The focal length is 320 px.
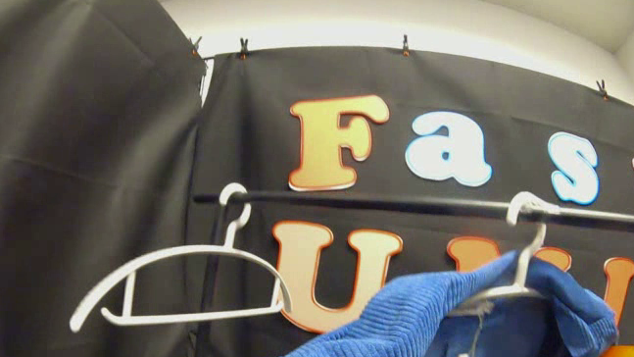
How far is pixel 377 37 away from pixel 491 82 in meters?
0.436

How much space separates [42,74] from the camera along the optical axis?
0.381 m

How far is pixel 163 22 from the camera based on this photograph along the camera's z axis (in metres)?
0.789

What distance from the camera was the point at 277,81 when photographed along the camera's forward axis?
1008mm

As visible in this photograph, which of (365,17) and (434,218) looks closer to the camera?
(434,218)

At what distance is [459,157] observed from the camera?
0.776 m

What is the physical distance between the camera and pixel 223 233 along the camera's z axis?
40.4 centimetres

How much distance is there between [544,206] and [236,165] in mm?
825

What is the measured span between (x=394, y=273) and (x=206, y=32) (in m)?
1.233

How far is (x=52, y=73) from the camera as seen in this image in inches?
15.98

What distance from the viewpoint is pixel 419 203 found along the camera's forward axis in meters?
0.296

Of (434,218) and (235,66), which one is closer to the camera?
(434,218)

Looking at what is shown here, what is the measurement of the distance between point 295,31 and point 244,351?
1.262m

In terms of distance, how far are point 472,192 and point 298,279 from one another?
52.1 cm

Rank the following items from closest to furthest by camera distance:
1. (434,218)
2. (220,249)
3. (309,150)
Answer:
(220,249) < (434,218) < (309,150)

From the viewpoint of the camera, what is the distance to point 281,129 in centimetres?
93.2

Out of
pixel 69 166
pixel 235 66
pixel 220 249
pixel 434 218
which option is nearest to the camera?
pixel 220 249

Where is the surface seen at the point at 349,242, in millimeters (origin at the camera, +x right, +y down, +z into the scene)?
(84, 183, 779)

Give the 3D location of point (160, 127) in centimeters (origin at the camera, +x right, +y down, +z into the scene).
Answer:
(-43.1, -18.0, 80.0)

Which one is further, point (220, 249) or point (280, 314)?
point (280, 314)

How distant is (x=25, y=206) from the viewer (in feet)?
1.181

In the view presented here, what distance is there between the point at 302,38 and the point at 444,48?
50.7cm

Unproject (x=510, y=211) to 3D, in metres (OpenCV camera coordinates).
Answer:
(0.174, 0.024, 0.243)
